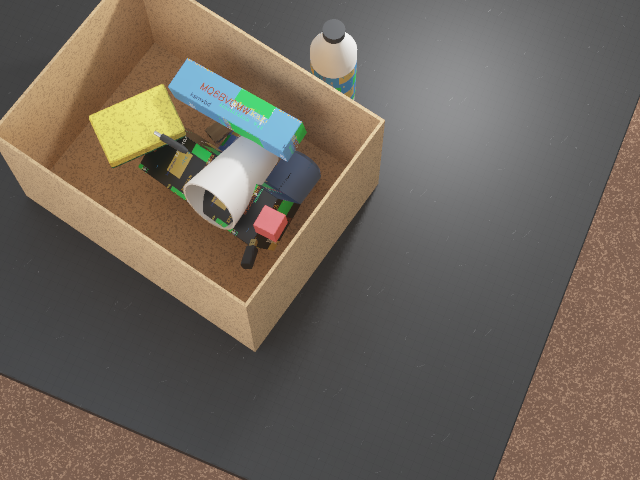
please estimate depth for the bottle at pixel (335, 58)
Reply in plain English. 1.76 meters or so.
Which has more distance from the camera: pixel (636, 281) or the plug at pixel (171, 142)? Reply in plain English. My answer is pixel (636, 281).
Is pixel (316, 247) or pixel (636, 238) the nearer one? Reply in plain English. Pixel (316, 247) is nearer.
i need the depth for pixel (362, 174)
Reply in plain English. It's 1.73 meters away.
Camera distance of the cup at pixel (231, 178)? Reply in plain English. The camera is 1.69 meters from the cup at pixel (231, 178).
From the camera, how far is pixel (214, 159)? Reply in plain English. That's 1.72 meters.
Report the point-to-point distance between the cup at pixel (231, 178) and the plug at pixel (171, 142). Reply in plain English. 0.10 meters or so.
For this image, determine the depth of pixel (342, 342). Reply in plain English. Approximately 1.79 meters.
